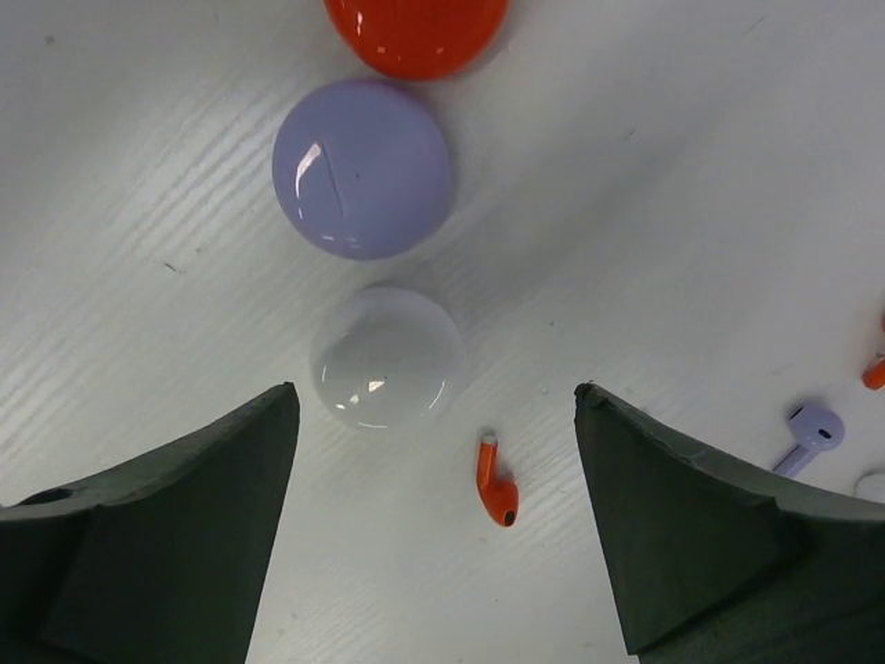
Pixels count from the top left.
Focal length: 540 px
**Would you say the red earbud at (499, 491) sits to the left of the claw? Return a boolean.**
false

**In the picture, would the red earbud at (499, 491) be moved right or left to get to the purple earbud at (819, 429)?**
right

